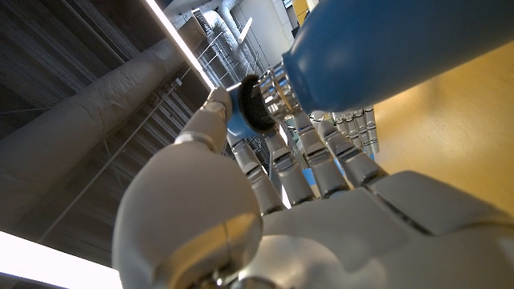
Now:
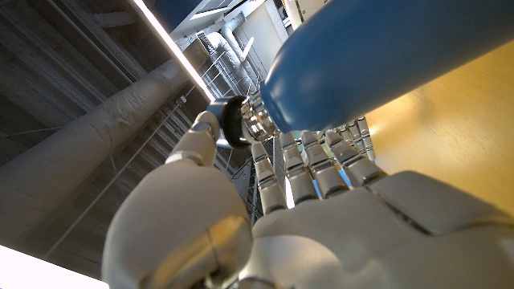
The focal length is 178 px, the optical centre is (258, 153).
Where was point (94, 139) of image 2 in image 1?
[85, 121]
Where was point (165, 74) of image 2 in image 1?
[159, 54]
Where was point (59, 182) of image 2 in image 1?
[51, 165]
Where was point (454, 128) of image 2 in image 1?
[466, 123]
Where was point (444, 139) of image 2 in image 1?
[454, 133]
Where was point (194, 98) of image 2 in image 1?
[190, 81]
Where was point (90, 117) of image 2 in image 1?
[80, 98]
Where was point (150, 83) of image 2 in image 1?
[143, 63]
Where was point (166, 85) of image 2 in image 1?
[160, 66]
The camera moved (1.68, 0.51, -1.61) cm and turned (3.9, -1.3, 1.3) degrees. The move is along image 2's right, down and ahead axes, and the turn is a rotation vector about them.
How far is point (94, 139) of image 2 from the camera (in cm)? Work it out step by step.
Same point in image 1: (85, 121)
Lens distortion: small
Without the rotation = (85, 121) rotated by (-3.9, 1.3, -1.3) degrees = (94, 138)
Shift in y = 138 - 139 = -1 px, too small to triangulate
Estimated depth ≈ 158.2 cm
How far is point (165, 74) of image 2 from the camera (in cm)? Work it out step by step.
Same point in image 1: (159, 54)
Lens distortion: small, but non-square pixels can throw off triangulation
Estimated depth ≈ 270.8 cm
